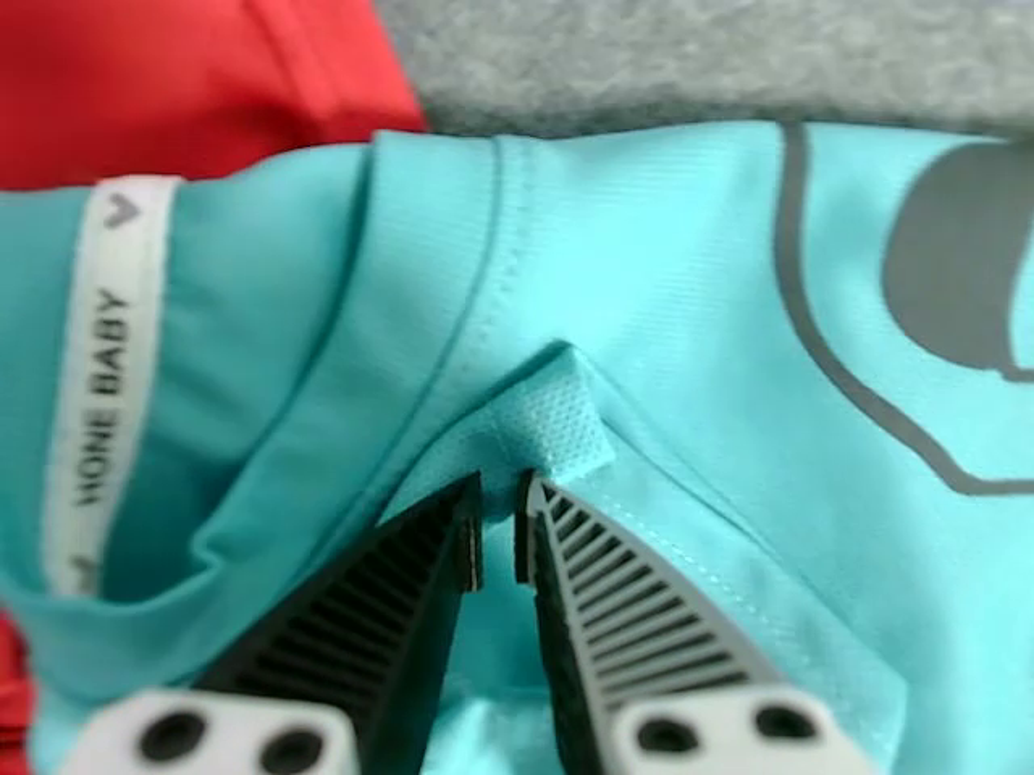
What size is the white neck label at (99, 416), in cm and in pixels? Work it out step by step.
Actual span: about 7.1 cm
Opposite edges: (73, 595), (134, 178)
Span in the image = sqrt((134 - 73)^2 + (595 - 178)^2) = 421 px
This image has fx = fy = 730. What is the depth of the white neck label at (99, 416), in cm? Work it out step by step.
Distance = focal length * actual span / span in the image = 730 * 7.1 / 421 = 12.3 cm
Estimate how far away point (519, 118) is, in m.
0.13
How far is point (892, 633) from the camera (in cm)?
14.1
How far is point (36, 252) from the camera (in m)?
0.12
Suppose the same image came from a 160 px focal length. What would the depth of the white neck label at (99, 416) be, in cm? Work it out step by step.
Distance = focal length * actual span / span in the image = 160 * 7.1 / 421 = 2.7 cm
